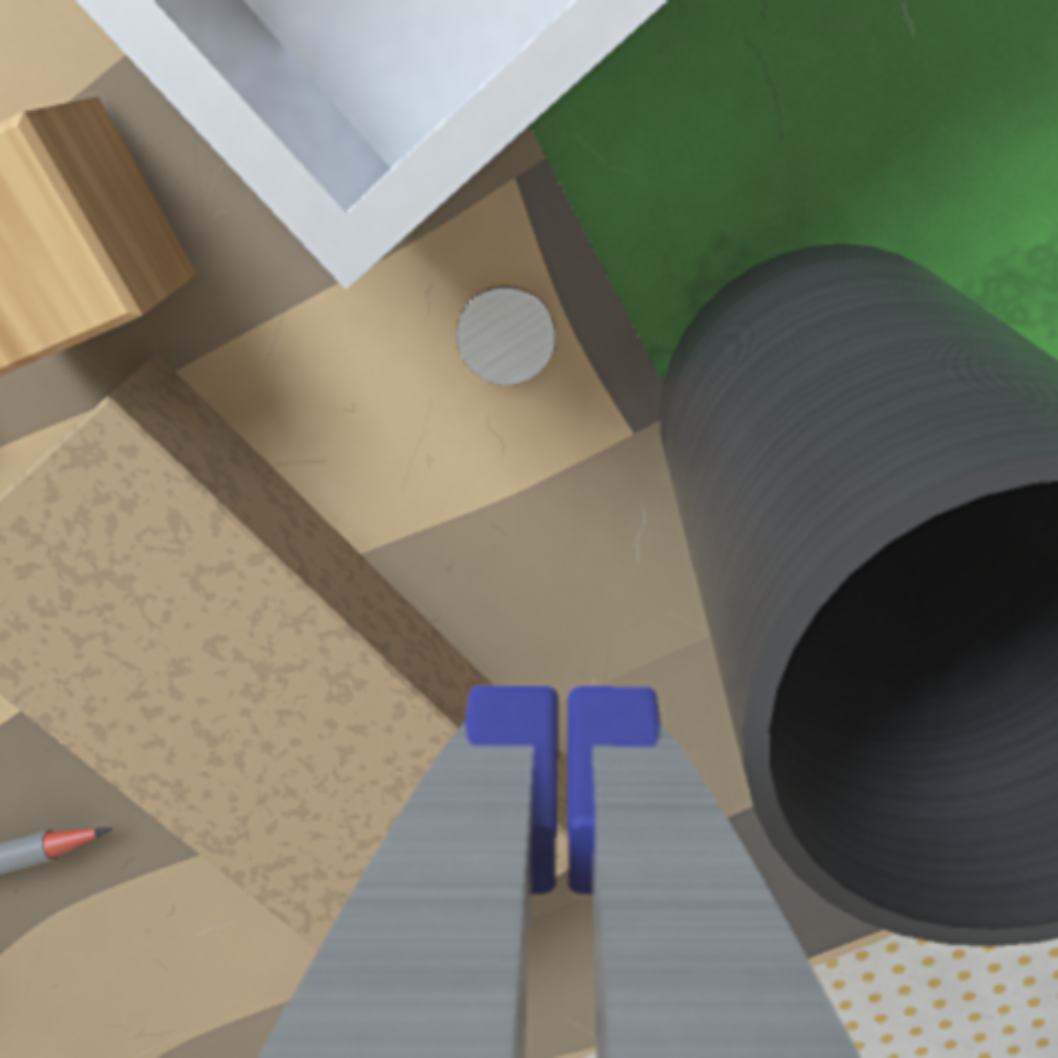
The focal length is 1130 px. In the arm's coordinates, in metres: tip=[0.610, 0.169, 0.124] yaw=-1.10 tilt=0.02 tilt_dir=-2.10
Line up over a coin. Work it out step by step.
Coin: pixel (505, 336)
Going straight down, the gripper lands at: (557, 344)
Offset right in the picture ≈ -0.010 m
Offset up in the picture ≈ 0.002 m
Picture right, in the arm's axes = (cos(yaw), sin(yaw)) = (cos(-1.10), sin(-1.10)) = (0.454, -0.891)
Picture up, in the arm's axes = (-sin(yaw), cos(yaw)) = (0.891, 0.454)
Move = offset right · picture right + offset up · picture up = -0.010 · (0.454, -0.891) + 0.002 · (0.891, 0.454) = (-0.003, 0.010) m
Goal = tip + move = (0.610, 0.169) + (-0.003, 0.010) = (0.607, 0.179) m
Distance to move = √((-0.003)² + 0.010²) = 0.010 m
Lined up already (within 0.02 m)? 0.010 < 0.02, so yes
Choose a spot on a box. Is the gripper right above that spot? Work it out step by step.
Box: pixel (203, 644)
Going straight down, the gripper lands at: (557, 344)
Offset right in the picture ≈ -0.070 m
Offset up in the picture ≈ -0.053 m
Picture right, in the arm's axes = (cos(yaw), sin(yaw)) = (cos(-1.10), sin(-1.10)) = (0.454, -0.891)
Picture up, in the arm's axes = (-sin(yaw), cos(yaw)) = (0.891, 0.454)
Move = offset right · picture right + offset up · picture up = -0.070 · (0.454, -0.891) + (-0.053) · (0.891, 0.454) = (-0.079, 0.038) m
Goal = tip + move = (0.610, 0.169) + (-0.079, 0.038) = (0.531, 0.207) m
Distance to move = √((-0.079)² + 0.038²) = 0.088 m
Lined up (within 0.02 m)? 0.088 ≥ 0.02, so no
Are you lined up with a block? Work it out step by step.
Block: pixel (23, 239)
Going straight down, the gripper lands at: (557, 344)
Offset right in the picture ≈ -0.087 m
Offset up in the picture ≈ 0.027 m
Picture right, in the arm's axes = (cos(yaw), sin(yaw)) = (cos(-1.10), sin(-1.10)) = (0.454, -0.891)
Picture up, in the arm's axes = (-sin(yaw), cos(yaw)) = (0.891, 0.454)
Move = offset right · picture right + offset up · picture up = -0.087 · (0.454, -0.891) + 0.027 · (0.891, 0.454) = (-0.015, 0.090) m
Goal = tip + move = (0.610, 0.169) + (-0.015, 0.090) = (0.595, 0.259) m
Distance to move = √((-0.015)² + 0.090²) = 0.091 m
Lined up (within 0.02 m)? 0.091 ≥ 0.02, so no
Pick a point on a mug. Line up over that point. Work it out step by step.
Mug: pixel (995, 633)
Going straight down, the gripper lands at: (557, 344)
Offset right in the picture ≈ 0.078 m
Offset up in the picture ≈ -0.037 m
Picture right, in the arm's axes = (cos(yaw), sin(yaw)) = (cos(-1.10), sin(-1.10)) = (0.454, -0.891)
Picture up, in the arm's axes = (-sin(yaw), cos(yaw)) = (0.891, 0.454)
Move = offset right · picture right + offset up · picture up = 0.078 · (0.454, -0.891) + (-0.037) · (0.891, 0.454) = (0.002, -0.086) m
Goal = tip + move = (0.610, 0.169) + (0.002, -0.086) = (0.612, 0.083) m
Distance to move = √(0.002² + (-0.086)²) = 0.086 m
Lined up already (within 0.02 m)? 0.086 ≥ 0.02, so no
